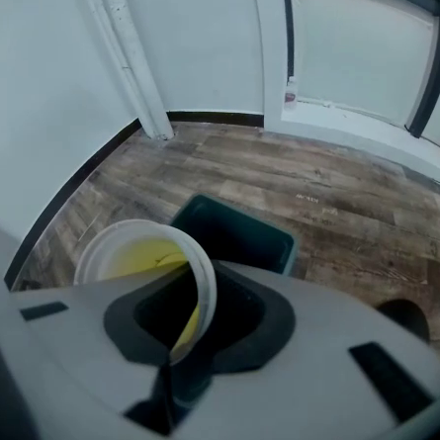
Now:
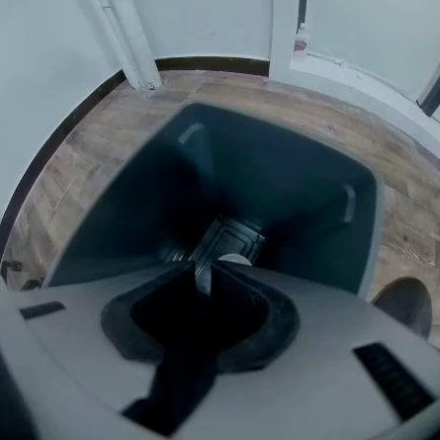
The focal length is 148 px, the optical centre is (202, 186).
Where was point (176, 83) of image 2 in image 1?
[185, 135]
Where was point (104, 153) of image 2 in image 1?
[125, 196]
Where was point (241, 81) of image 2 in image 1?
[240, 133]
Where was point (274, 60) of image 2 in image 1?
[267, 114]
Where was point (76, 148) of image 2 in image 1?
[99, 188]
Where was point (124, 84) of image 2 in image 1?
[140, 131]
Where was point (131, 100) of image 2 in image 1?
[147, 148]
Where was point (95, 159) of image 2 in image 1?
[117, 201]
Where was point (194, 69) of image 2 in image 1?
[200, 122]
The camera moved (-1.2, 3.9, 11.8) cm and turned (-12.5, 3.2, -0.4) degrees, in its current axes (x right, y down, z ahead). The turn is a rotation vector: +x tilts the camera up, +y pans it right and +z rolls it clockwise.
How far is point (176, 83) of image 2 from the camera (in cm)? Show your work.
Same point in image 1: (185, 135)
Lens distortion: too large to triangulate
Depth by eye ≈ 72.4 cm
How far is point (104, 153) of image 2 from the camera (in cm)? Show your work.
Same point in image 1: (125, 196)
Lens distortion: too large to triangulate
Depth by eye ≈ 56.7 cm
